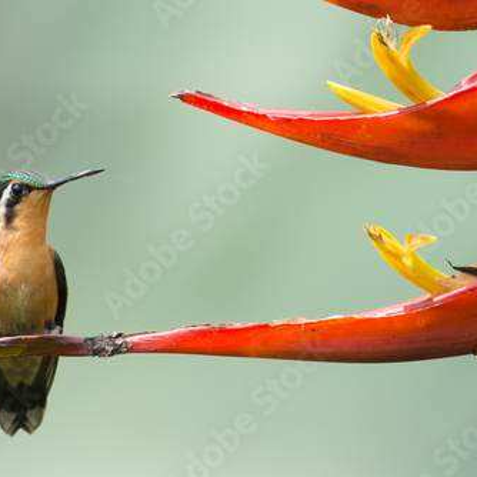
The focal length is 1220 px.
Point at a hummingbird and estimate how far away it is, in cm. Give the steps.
Location: (19, 297)
Edge pixels: (10, 434), (24, 172)
Apparent size = √((24 − 10)² + (434 − 172)²) = 262 px
Physical size ≈ 8.6 cm
Distance = focal length × physical size / apparent size = 1220 × 8.6 / 262 = 40.0 cm
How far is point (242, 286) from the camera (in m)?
0.46
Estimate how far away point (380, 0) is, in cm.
25.8
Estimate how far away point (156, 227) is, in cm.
46.4
